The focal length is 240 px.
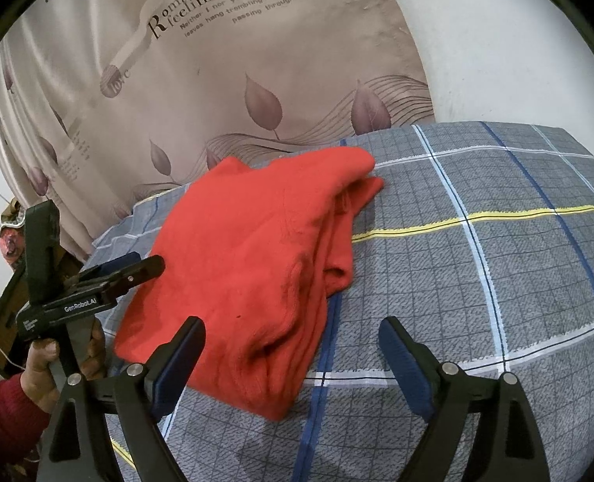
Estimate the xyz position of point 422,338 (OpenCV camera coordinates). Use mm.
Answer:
(70, 54, 113)

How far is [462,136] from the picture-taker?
0.225 m

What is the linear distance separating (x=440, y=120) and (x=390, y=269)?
256 mm

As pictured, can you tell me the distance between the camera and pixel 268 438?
100 millimetres

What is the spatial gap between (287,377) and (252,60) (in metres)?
0.349

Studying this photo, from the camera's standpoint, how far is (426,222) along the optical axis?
0.562 feet

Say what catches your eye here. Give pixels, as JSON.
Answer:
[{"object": "white wall", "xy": [508, 54]}]

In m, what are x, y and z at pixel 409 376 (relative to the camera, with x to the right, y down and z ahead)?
(0.042, 0.049, 0.071)

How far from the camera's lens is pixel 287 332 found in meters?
0.118

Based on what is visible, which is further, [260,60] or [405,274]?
[260,60]

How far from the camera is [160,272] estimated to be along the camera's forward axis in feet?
0.617

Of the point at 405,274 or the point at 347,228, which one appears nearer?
the point at 405,274

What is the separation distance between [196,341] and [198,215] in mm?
131

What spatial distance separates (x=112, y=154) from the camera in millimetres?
423

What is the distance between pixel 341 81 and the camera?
0.865ft

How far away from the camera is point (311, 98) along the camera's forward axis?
290mm

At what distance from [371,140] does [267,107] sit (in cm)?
15.4

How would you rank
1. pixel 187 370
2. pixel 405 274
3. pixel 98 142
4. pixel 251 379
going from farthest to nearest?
pixel 98 142 > pixel 405 274 > pixel 251 379 > pixel 187 370
